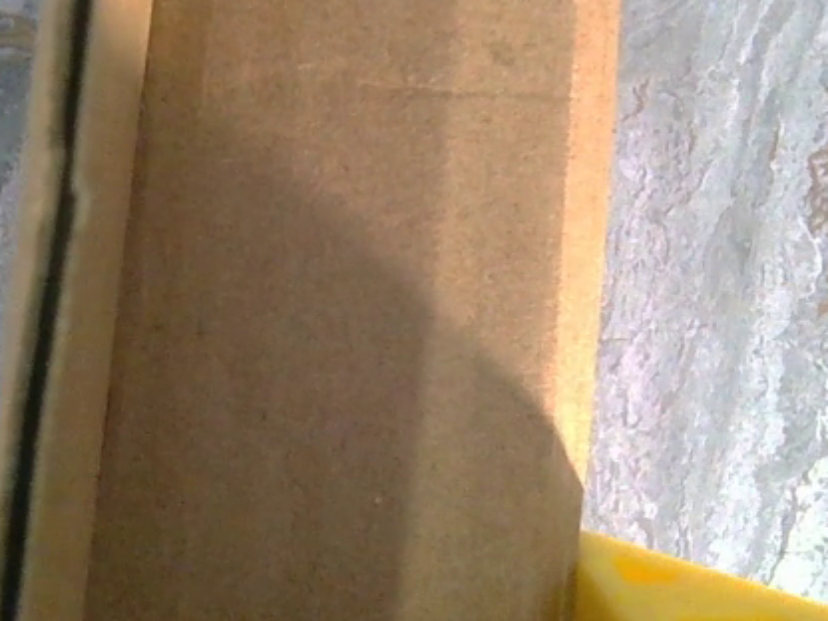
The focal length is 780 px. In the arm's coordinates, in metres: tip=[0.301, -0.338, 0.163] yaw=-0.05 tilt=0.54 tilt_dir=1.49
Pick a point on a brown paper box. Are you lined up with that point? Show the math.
Brown paper box: at (303, 347)
Going straight down, the gripper lands at: (309, 581)
Offset right in the picture ≈ -0.001 m
Offset up in the picture ≈ 0.027 m
Picture right, in the arm's axes = (cos(yaw), sin(yaw)) = (cos(-0.05), sin(-0.05)) = (0.999, -0.050)
Picture up, in the arm's axes = (-sin(yaw), cos(yaw)) = (0.050, 0.999)
Move = offset right × picture right + offset up × picture up = -0.001 × (0.999, -0.050) + 0.027 × (0.050, 0.999) = (0.000, 0.027) m
New position = tip + move = (0.301, -0.338) + (0.000, 0.027) = (0.301, -0.311) m
Distance to move = √(0.000² + 0.027²) = 0.027 m
Lined up (within 0.02 m)? 0.027 ≥ 0.02, so no
